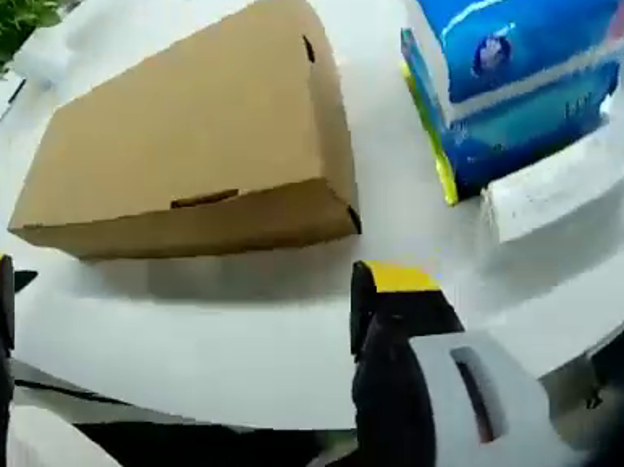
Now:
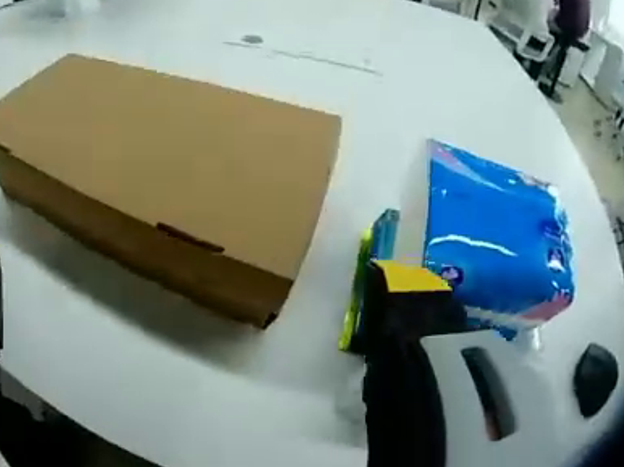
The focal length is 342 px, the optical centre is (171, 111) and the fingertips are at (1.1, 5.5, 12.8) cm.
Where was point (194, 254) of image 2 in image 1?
[229, 209]
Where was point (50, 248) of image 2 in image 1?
[146, 279]
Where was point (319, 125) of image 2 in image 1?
[277, 5]
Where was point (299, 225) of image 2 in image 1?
[299, 114]
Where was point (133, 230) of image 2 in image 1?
[167, 222]
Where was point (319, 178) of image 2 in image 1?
[299, 53]
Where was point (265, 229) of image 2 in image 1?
[274, 141]
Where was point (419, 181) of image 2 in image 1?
out of view
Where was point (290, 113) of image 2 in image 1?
[249, 16]
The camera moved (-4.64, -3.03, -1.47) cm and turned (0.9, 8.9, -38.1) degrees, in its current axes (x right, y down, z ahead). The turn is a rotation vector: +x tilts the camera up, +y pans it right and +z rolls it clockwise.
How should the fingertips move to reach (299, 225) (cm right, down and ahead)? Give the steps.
Match in image 1: (299, 114)
Lens distortion: too large to triangulate
Depth ≈ 17.5 cm
Right of the camera ≈ 7.2 cm
Down from the camera ≈ 6.4 cm
Offset = (right, down, depth) − fingertips = (7.2, 6.4, 17.5) − (1.1, 5.5, 12.8) = (6.1, 0.9, 4.7) cm
Between the fingers? no
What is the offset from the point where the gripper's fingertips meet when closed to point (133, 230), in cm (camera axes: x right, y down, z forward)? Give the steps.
Match in image 1: (167, 222)
Lens distortion: small
Without the rotation = (167, 222) rotated by (-0.9, -8.9, 38.1) degrees = (45, 186)
Shift in x = 45 − 133 = -88 px
Pixels from centre = 45 − 171 = -126 px
Depth = (focal length × move right − pixels from centre × move ahead) ÷ shift = (342 × (-4.64) − (-126) × (-1.47)) ÷ (-88) = (-1586.88 − 185.22) ÷ (-88) = -1772.1 ÷ (-88) = 20.1 cm
Right of the camera ≈ -2.4 cm
Down from the camera ≈ 7.4 cm
Offset = (right, down, depth) − fingertips = (-2.4, 7.4, 20.1) − (1.1, 5.5, 12.8) = (-3.5, 1.9, 7.3) cm
Between the fingers? no
